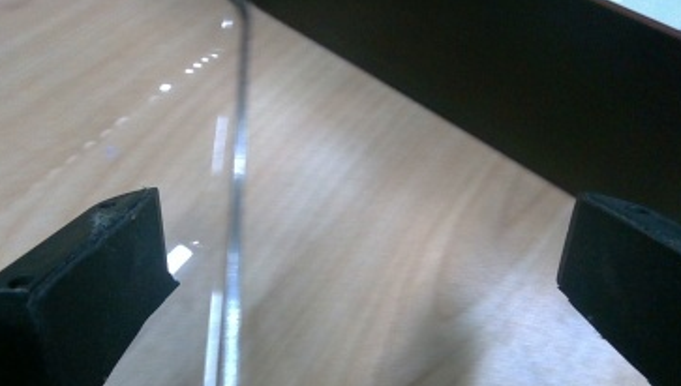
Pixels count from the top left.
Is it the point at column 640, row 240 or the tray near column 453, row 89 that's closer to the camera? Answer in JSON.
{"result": "point at column 640, row 240"}
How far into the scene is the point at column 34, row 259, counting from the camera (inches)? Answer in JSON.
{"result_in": 2.3}
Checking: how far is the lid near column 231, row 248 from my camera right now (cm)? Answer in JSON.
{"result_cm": 13.1}
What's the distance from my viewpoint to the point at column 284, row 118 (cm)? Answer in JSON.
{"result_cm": 15.4}
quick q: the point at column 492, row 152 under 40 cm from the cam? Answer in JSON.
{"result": true}
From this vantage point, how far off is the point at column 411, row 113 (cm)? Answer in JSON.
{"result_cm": 15.7}
